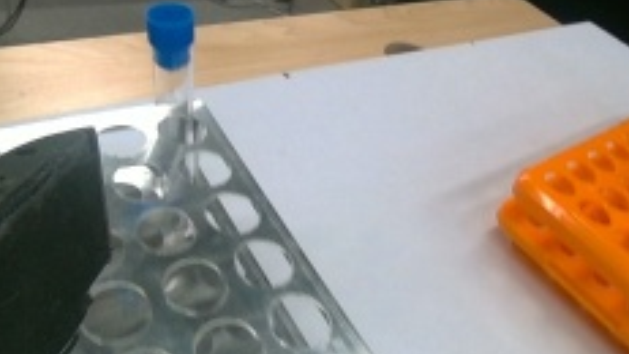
(1) To get to the orange rack @ <597, 208> in this view, which way must the blue cap @ <167, 14> slide, left or right?
1: left
2: right
Solution: 2
(2) Does the blue cap @ <167, 14> stay within the width that fits between gripper fingers opened to 30 mm?
1: Yes
2: No
Solution: 1
(3) If a person carried the blue cap @ <167, 14> to the orange rack @ <597, 208>, would they be moving it farther from the camera or closer to the camera?
1: closer
2: farther
Solution: 2
(4) With the orange rack @ <597, 208> as the fixed target, is the blue cap @ <167, 14> moved down or up in the image?
1: down
2: up
Solution: 1
